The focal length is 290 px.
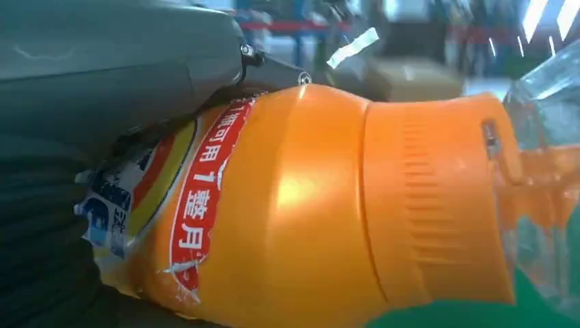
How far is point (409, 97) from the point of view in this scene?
767 mm

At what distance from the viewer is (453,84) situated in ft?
2.498
